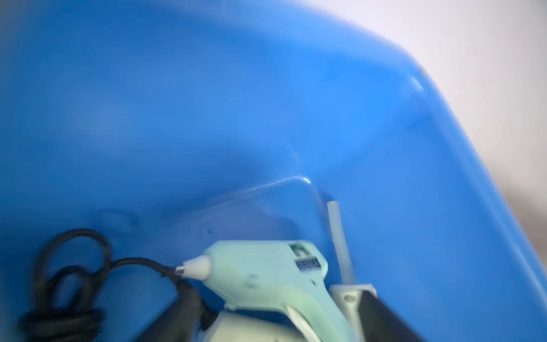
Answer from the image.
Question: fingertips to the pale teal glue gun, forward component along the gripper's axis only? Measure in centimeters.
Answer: around 1.0 cm

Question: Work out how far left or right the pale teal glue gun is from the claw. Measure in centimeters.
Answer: left by 0.5 cm

